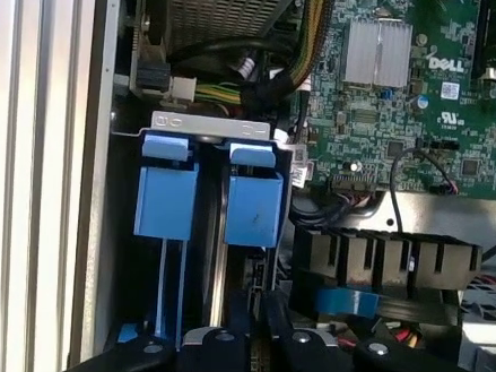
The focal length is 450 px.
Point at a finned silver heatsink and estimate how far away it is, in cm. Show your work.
Position in the image: (376, 44)
Edges: (375, 85), (380, 20)
Span in pixels = sqrt((380 - 375)**2 + (85 - 20)**2) = 65 px
True span ~ 4.4 cm
Depth = focal length * true span / span in pixels = 450 * 4.4 / 65 = 30.5 cm
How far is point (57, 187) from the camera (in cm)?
32.2
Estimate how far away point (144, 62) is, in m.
0.18
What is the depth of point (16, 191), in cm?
32.1
